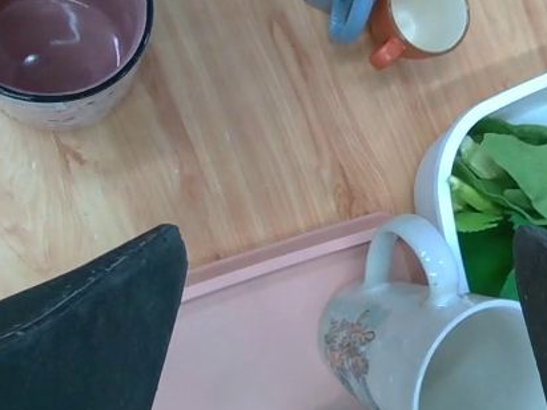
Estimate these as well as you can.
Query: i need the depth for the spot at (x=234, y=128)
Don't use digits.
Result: Three hundred ninety millimetres
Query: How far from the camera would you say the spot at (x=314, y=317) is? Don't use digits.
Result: Three hundred ninety-two millimetres
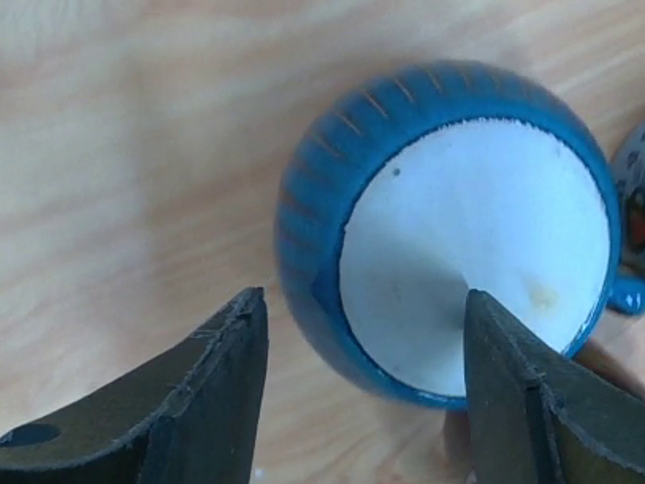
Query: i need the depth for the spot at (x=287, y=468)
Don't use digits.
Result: Two hundred twenty-three millimetres
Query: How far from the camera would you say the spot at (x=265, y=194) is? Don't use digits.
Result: Two hundred one millimetres
